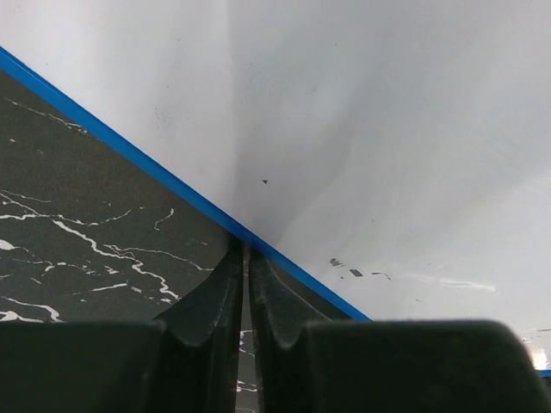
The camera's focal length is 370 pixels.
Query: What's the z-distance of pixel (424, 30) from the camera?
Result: 3.7 inches
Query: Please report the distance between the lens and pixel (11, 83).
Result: 3.7 inches
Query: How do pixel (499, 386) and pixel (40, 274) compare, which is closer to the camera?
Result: pixel (499, 386)
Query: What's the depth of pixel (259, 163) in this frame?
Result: 4.6 inches
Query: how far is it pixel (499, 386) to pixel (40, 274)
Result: 6.7 inches
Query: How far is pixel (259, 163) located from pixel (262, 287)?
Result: 1.5 inches
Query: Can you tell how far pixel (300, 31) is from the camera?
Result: 3.6 inches
